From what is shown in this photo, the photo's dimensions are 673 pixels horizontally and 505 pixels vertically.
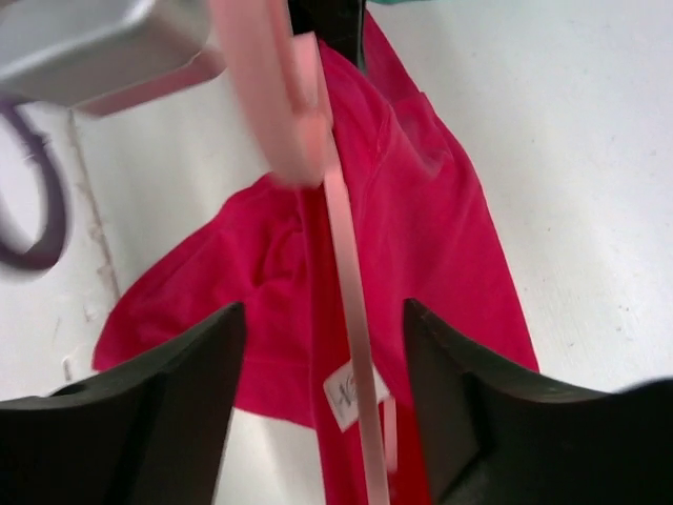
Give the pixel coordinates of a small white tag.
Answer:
(342,398)

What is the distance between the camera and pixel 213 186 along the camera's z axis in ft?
1.183

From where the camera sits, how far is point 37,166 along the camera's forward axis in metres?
0.357

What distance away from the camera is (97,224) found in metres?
0.352

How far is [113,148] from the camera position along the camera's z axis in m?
0.362

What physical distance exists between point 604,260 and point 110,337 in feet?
1.377

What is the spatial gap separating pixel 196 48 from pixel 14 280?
369 millimetres

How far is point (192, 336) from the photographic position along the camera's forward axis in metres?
0.108

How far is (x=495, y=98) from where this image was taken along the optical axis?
376 millimetres

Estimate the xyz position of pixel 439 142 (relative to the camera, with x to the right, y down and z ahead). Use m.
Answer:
(0.086, -0.097, 0.355)

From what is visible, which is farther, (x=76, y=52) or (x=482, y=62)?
(x=482, y=62)

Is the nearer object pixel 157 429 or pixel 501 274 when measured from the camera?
pixel 157 429

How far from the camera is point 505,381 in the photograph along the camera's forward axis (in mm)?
76

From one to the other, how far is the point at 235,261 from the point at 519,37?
33.1 centimetres

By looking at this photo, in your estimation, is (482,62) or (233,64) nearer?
(233,64)

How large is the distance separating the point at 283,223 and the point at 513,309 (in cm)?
20.3

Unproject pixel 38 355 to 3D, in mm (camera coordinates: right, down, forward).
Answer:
(-246, 81, 336)

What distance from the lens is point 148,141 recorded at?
0.364 metres
